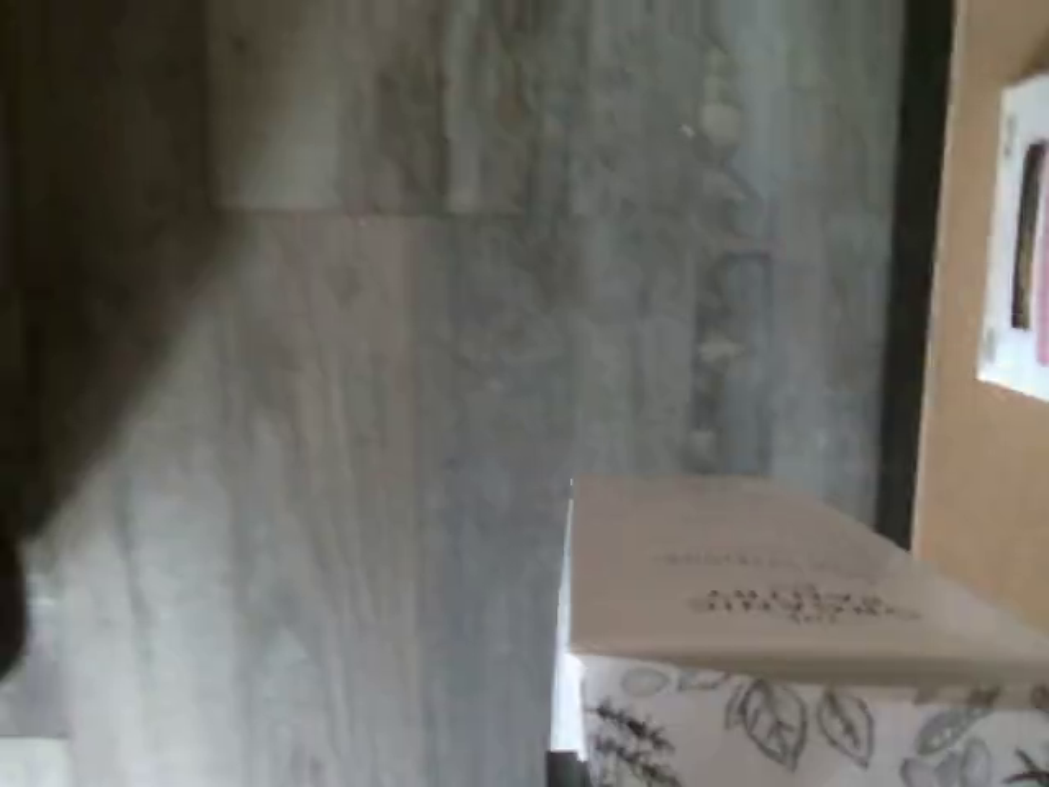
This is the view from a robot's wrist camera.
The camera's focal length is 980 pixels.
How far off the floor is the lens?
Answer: 0.50 metres
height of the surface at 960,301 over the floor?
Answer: 0.07 metres
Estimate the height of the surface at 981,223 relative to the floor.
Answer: 0.07 metres
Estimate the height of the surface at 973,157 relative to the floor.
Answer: 0.07 metres
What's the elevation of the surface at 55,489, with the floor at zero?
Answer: 0.00 metres
